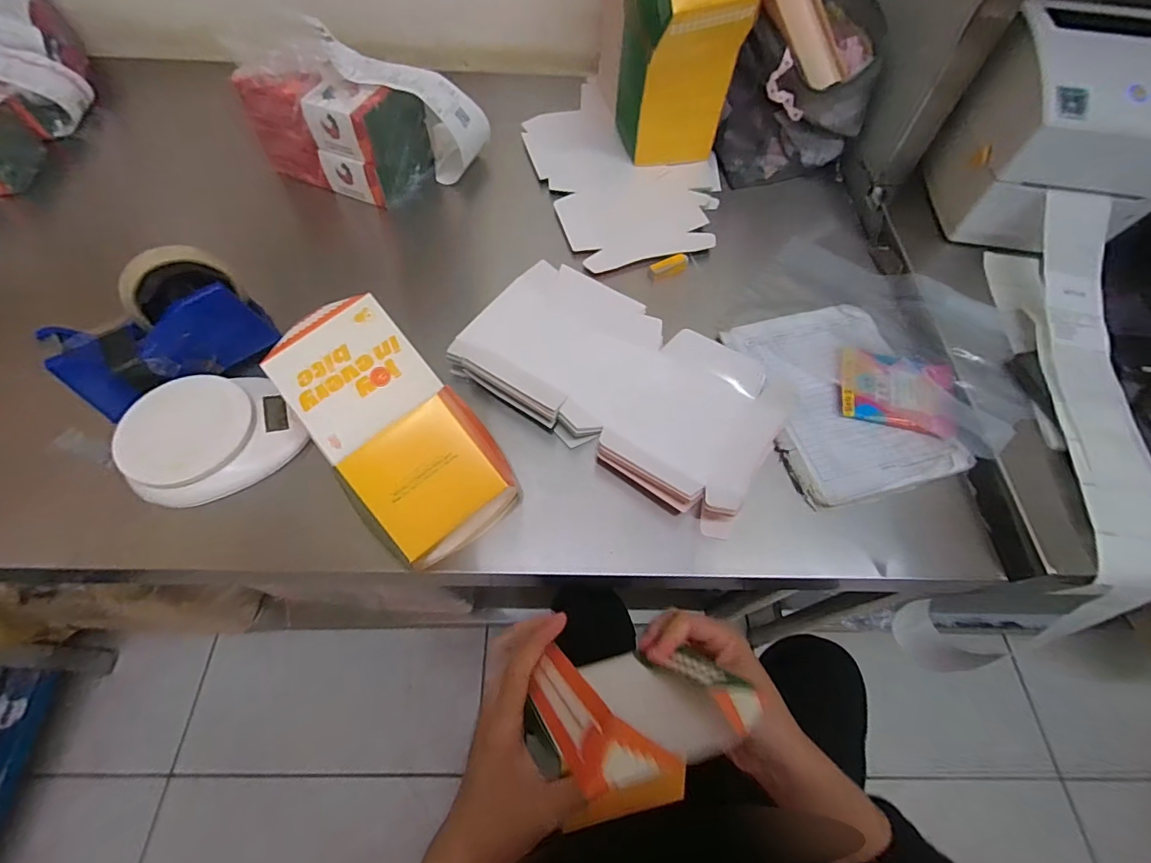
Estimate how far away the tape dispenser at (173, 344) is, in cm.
44.3
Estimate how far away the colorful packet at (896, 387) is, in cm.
47.8
